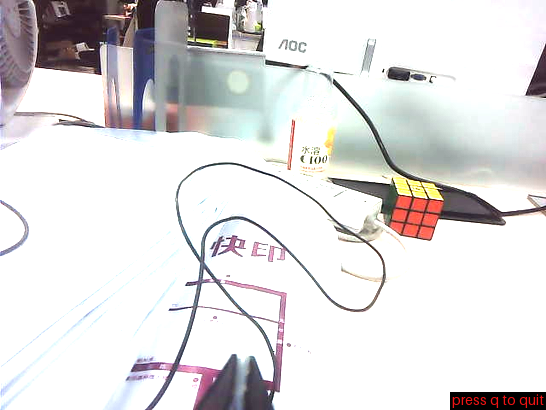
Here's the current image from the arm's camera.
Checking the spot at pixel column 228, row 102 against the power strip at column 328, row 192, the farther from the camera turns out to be the spot at pixel column 228, row 102.
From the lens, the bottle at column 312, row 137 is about 0.550 metres away.
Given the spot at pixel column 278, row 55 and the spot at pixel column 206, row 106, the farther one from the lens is the spot at pixel column 278, row 55.
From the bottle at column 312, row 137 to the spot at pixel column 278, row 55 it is 0.354 metres.
